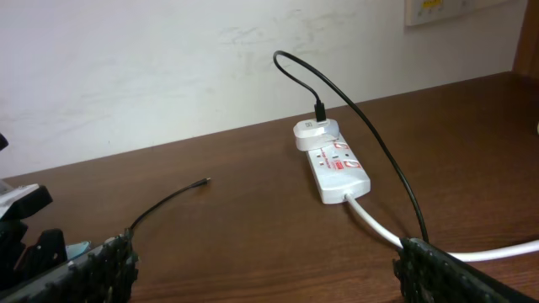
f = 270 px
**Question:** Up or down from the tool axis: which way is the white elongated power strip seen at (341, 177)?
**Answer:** down

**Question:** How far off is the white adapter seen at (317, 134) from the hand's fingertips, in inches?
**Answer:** 13.3 inches

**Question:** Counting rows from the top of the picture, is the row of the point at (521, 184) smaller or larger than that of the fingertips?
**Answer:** smaller

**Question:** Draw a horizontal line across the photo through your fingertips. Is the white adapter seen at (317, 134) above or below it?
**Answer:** above

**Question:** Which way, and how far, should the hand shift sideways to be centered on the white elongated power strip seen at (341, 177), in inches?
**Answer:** right by 3.7 inches

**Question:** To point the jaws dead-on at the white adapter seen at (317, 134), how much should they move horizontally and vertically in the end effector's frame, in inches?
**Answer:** right by 2.9 inches and down by 3.1 inches

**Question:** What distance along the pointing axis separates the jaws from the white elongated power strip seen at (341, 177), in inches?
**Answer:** 9.3 inches

